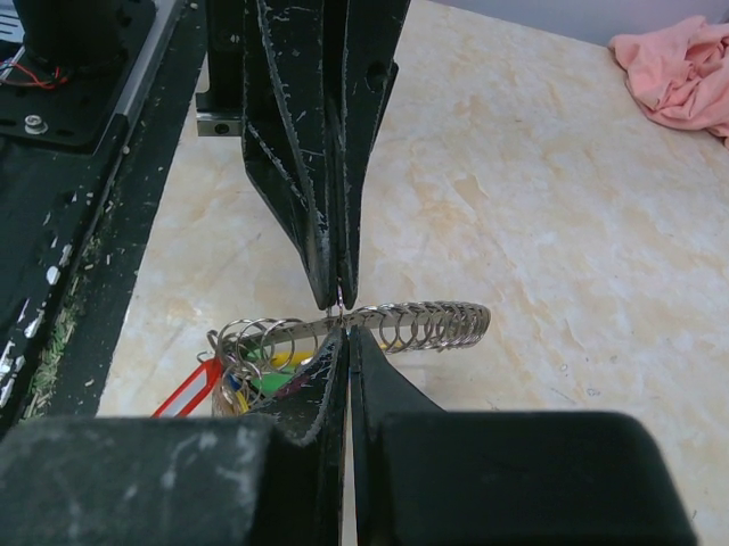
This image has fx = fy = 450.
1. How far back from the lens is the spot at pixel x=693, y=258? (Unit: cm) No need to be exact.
Around 42 cm.
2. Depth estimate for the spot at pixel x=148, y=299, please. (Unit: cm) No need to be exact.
The spot at pixel x=148, y=299 sits about 27 cm away.
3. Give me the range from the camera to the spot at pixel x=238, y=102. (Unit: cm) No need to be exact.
I'd estimate 19 cm.
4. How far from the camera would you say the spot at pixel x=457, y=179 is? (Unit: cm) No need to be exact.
40 cm.
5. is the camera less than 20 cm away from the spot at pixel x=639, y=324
nope
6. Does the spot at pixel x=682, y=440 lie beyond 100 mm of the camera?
yep
